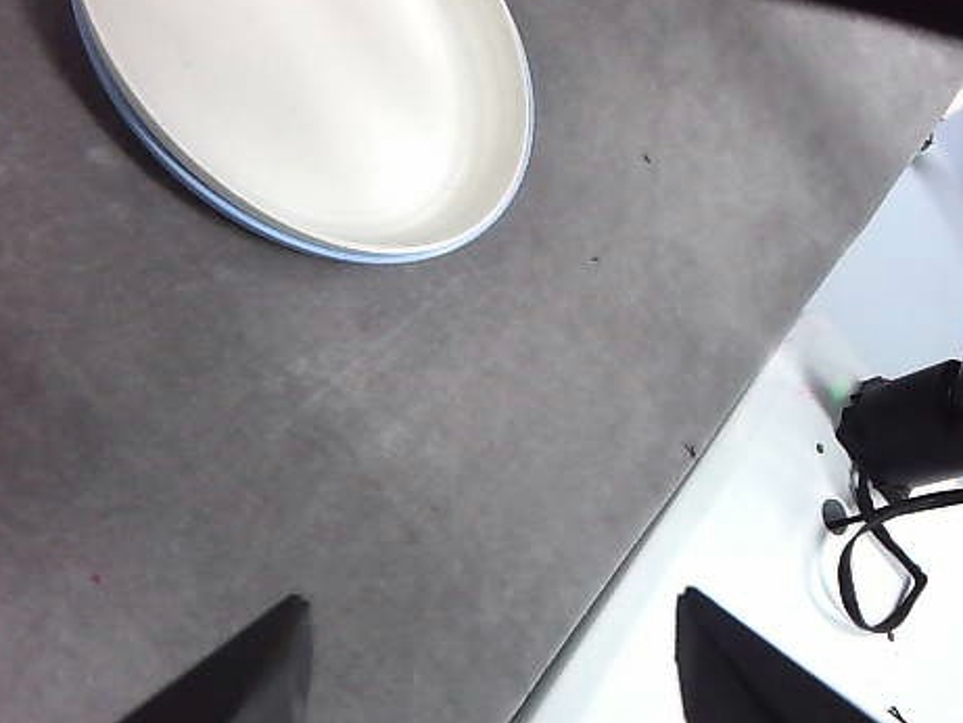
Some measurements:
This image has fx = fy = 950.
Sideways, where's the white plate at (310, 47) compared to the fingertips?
Left by 0.079 m

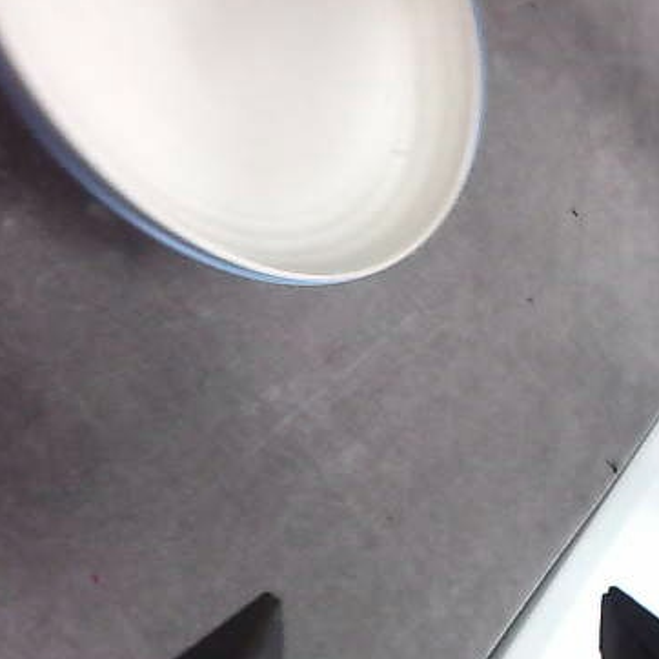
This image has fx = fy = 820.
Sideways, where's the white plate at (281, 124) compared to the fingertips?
Left by 0.065 m

